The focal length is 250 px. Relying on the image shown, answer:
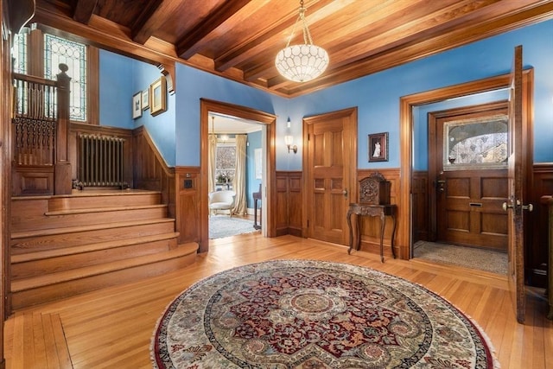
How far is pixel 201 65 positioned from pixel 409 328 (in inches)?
164

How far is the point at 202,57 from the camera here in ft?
12.9

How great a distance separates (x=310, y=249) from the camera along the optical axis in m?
4.18

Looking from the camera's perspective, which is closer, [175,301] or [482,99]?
[175,301]

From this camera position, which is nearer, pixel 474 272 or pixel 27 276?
pixel 27 276

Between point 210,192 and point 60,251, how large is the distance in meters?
5.51

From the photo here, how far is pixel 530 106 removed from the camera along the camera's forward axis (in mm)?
2729

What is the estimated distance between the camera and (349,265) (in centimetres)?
333

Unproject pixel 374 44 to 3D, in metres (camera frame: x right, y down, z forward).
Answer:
(1.30, -1.86, 3.36)

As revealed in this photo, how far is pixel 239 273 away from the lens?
3018 mm

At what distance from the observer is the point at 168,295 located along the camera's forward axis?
2479 mm

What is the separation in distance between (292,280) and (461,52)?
3.50 meters

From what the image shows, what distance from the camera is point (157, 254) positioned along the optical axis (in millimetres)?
3207

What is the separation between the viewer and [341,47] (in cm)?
354

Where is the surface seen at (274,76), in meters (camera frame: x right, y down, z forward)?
(-0.04, -1.96, 4.60)

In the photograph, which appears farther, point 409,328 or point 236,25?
point 236,25

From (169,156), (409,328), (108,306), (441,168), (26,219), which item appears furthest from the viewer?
(441,168)

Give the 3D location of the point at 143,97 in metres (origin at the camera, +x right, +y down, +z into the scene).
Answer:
(-2.43, -1.60, 4.64)

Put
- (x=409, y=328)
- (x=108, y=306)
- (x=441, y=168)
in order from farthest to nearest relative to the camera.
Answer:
(x=441, y=168)
(x=108, y=306)
(x=409, y=328)

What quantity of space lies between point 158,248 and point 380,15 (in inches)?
152

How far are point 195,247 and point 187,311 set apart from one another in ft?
4.81

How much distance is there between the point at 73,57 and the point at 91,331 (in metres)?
5.23

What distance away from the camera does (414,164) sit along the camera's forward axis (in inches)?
180
